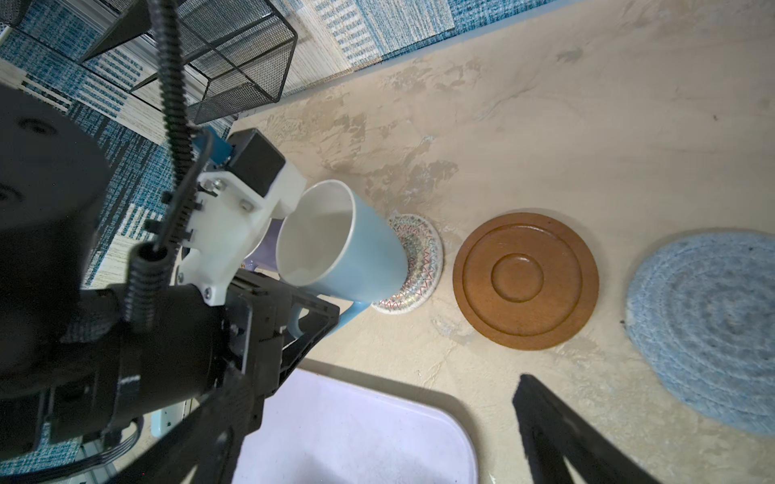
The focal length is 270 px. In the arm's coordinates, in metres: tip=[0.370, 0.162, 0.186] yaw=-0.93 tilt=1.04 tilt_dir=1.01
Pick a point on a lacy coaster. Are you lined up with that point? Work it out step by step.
Lacy coaster: at (421, 268)
Going straight down, the gripper lands at: (487, 387)
Error right in the image ≈ -0.046 m
Error up in the image ≈ 0.103 m
Image right, in the arm's axes = (cos(yaw), sin(yaw)) = (cos(-0.93), sin(-0.93)) = (0.598, -0.802)
Image up, in the arm's axes = (-sin(yaw), cos(yaw)) = (0.802, 0.598)
Move = error right * image right + error up * image up = -0.046 * (0.598, -0.802) + 0.103 * (0.802, 0.598) = (0.055, 0.098) m
Goal = tip + move = (0.370, 0.162) + (0.055, 0.098) = (0.425, 0.260) m
Length of the move = sqrt(0.055^2 + 0.098^2) = 0.112 m
Lined up (within 0.02 m)? 0.112 >= 0.02, so no
